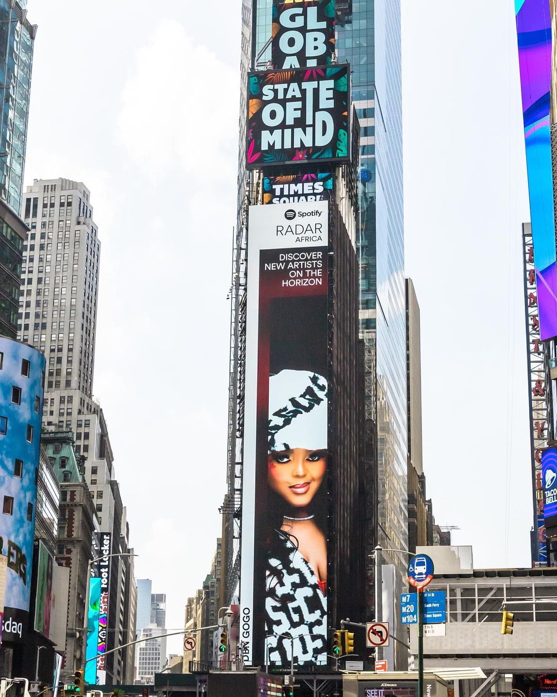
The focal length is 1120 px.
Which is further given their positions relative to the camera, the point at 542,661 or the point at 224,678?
the point at 542,661

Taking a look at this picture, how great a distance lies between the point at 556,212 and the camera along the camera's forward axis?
76.2 meters

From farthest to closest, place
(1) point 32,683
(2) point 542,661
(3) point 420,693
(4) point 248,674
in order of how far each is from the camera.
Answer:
1. (1) point 32,683
2. (2) point 542,661
3. (4) point 248,674
4. (3) point 420,693

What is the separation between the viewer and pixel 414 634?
215 ft

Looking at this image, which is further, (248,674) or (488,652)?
(488,652)

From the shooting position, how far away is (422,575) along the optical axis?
121ft

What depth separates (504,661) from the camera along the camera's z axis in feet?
204

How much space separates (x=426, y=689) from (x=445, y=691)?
2.02 metres

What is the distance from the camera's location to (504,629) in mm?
43062

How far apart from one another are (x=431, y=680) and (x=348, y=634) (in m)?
9.76

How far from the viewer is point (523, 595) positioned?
64.5 metres

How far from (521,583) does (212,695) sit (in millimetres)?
24484

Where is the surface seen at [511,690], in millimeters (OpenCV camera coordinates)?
(14671, 21495, 70438)

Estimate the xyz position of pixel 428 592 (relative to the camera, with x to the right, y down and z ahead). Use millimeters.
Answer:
(5155, 8385, 38469)

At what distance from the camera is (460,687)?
69.9m

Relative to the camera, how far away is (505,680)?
7119 cm

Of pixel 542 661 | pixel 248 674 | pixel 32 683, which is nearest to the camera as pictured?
pixel 248 674

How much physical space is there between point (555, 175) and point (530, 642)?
111 ft

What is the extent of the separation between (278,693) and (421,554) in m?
18.2

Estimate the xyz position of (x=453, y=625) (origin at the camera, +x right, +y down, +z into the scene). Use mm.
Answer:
(9940, 15755, 63656)

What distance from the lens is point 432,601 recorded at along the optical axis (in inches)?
1470

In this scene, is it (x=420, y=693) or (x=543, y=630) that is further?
(x=543, y=630)

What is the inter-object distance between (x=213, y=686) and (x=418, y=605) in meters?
12.9
